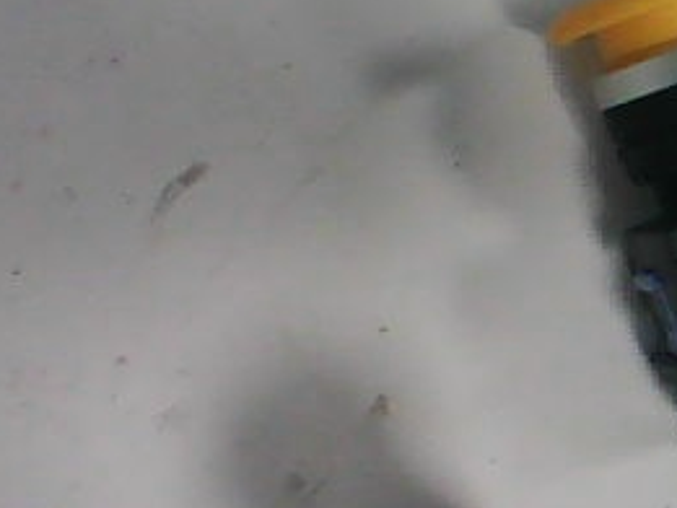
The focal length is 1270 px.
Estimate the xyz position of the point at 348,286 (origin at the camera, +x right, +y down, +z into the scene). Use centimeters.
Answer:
(0.2, 0.6, 23.1)

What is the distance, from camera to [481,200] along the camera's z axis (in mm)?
229

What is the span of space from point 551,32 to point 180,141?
7.0 centimetres

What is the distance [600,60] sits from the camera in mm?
227

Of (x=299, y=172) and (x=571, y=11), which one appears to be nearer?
(x=571, y=11)

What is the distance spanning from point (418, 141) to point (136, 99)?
0.169ft

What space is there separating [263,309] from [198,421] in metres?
0.023

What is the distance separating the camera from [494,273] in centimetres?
23.0

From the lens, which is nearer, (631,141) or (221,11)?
(631,141)

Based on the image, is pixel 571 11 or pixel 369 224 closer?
pixel 571 11

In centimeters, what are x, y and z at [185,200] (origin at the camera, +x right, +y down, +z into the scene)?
(-2.8, -1.0, 23.1)

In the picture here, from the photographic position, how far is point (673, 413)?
229 mm

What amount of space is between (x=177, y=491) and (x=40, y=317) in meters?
0.040

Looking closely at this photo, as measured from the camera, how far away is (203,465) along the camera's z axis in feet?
0.757

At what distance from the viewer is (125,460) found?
0.231 meters

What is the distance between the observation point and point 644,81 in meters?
0.201

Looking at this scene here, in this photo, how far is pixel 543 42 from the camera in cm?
22.8

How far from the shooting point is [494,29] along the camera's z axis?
0.749ft

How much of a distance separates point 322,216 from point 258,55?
31mm

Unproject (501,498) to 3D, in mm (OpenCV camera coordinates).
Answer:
(30, 45, 230)

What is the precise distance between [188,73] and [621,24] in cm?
7.7
